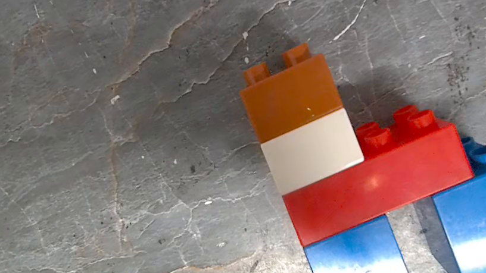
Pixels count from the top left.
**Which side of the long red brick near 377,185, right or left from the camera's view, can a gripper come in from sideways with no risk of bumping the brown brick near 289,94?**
right

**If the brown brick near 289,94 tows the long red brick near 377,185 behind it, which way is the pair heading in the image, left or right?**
left

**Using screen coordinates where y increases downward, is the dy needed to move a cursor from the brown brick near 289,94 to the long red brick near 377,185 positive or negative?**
positive

